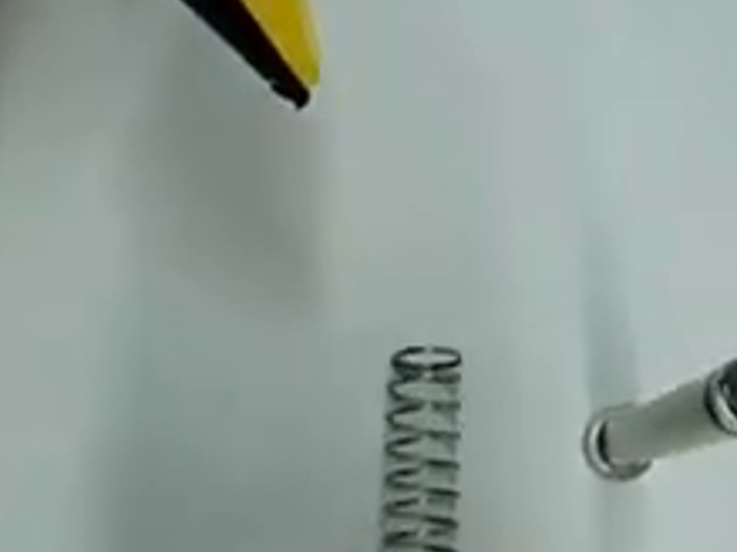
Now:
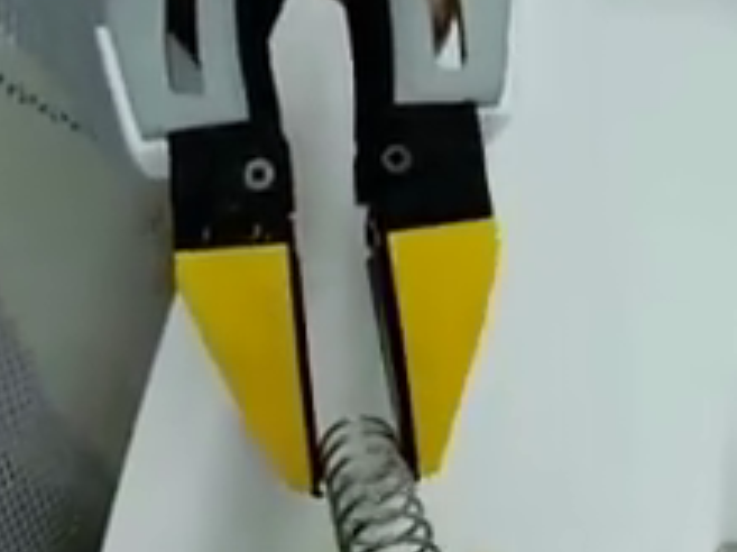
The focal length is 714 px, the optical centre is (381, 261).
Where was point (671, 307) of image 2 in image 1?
[476, 89]
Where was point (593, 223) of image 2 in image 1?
[358, 4]
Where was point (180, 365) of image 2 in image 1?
out of view
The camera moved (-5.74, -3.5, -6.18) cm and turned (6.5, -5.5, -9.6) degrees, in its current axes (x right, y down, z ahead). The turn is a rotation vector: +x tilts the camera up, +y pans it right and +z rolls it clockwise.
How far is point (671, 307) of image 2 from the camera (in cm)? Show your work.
Same point in image 1: (476, 89)
Lens distortion: too large to triangulate
Estimated depth ≈ 24.5 cm
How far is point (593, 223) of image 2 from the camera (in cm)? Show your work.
Same point in image 1: (358, 4)
Lens distortion: too large to triangulate
Estimated depth ≈ 26.2 cm
